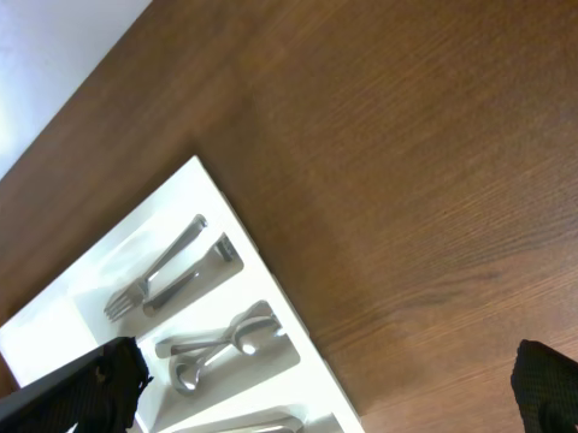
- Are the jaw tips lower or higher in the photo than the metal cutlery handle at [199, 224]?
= lower
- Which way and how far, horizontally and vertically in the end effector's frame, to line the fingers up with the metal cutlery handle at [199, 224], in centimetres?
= 14.0 left, 11.5 down
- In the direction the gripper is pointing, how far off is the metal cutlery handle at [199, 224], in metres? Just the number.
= 0.312
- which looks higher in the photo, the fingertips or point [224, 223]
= point [224, 223]
